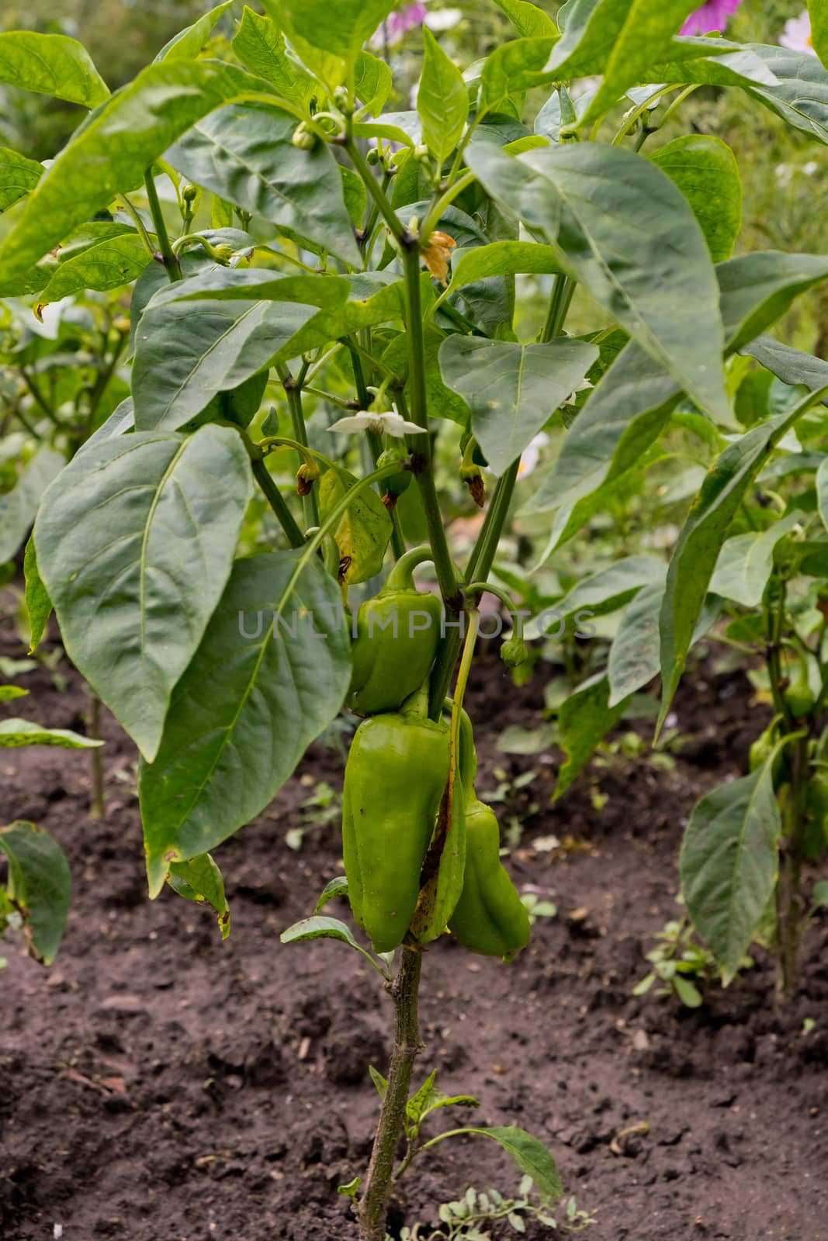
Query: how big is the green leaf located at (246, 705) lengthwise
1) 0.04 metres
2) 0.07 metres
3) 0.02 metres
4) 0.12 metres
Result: 4) 0.12 metres
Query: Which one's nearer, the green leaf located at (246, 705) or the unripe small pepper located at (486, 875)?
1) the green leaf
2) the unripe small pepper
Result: 1) the green leaf
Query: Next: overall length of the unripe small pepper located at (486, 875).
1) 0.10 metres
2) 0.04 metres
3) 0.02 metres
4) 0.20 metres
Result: 1) 0.10 metres
